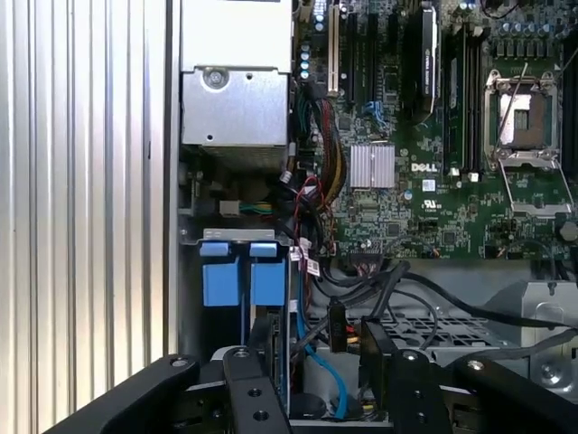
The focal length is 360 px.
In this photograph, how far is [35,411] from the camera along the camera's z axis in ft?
1.21

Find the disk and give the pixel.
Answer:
(278,347)

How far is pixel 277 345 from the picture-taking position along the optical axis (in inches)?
8.96

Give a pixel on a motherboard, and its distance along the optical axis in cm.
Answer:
(433,173), 36.2 cm

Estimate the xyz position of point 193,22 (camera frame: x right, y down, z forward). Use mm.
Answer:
(-56, -118, 210)

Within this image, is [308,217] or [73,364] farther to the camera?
[73,364]

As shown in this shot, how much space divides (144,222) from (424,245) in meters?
0.29

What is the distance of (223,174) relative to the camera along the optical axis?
0.29m

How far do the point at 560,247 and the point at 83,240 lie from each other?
0.50 m

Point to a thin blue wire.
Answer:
[341, 388]

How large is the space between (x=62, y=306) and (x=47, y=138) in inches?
6.97

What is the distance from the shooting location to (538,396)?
3.63 inches

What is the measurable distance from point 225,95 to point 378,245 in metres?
0.22

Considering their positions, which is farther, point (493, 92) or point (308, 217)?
point (493, 92)

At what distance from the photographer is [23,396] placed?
1.214 feet

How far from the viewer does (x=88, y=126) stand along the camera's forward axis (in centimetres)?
37.2

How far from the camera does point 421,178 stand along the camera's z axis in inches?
14.26

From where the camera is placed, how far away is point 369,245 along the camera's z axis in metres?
0.36

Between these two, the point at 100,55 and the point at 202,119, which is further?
the point at 100,55

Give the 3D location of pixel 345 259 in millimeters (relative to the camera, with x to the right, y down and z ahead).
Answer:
(58, 37, 361)

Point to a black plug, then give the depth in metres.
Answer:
(339, 326), 0.180 metres
